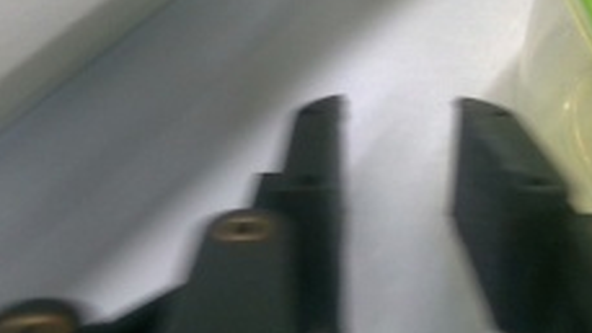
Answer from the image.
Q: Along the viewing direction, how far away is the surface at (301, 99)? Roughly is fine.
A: 0.13 m
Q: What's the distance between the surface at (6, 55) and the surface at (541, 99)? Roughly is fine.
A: 0.11 m
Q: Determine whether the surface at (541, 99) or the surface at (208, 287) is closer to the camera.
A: The surface at (208, 287)
